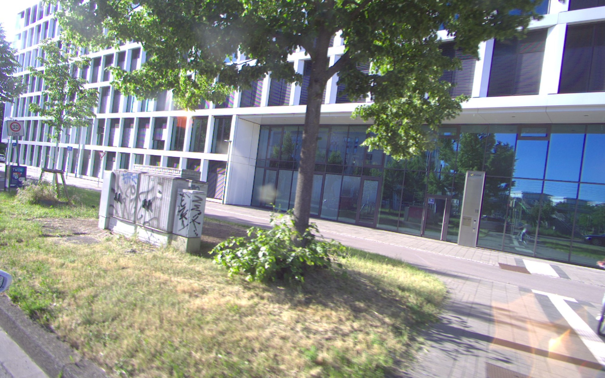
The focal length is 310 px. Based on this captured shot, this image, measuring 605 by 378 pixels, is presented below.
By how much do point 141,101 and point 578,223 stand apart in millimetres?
18102

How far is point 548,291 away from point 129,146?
111ft

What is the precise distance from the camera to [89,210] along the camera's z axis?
9.92m

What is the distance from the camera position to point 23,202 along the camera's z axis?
32.8 feet

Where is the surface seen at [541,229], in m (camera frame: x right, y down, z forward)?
(11.51, 1.48, 15.05)

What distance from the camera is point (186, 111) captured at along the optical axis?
6823mm

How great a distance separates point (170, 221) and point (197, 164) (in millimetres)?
20570

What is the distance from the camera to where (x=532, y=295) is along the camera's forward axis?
25.4 ft

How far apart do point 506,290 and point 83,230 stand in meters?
10.2

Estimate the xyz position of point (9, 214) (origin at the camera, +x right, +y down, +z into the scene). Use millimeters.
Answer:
(-7425, 406, 7838)

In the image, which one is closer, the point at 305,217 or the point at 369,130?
the point at 305,217

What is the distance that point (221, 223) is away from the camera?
534 inches

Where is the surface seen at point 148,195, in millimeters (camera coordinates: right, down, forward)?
(-3282, -32, 6551)

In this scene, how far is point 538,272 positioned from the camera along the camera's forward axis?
37.0 ft

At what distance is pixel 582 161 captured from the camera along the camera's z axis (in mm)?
14388

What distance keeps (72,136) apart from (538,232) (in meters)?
46.3

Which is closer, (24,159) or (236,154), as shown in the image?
(236,154)

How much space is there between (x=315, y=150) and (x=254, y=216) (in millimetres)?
13558

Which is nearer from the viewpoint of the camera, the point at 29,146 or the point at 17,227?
the point at 17,227

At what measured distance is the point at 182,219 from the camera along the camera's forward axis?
6084 mm

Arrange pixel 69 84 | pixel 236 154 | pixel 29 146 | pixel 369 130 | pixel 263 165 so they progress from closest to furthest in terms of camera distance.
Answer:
pixel 369 130 < pixel 69 84 < pixel 236 154 < pixel 263 165 < pixel 29 146

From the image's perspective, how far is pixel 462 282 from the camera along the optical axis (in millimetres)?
8162

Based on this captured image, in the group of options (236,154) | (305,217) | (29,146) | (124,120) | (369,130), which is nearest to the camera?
(305,217)
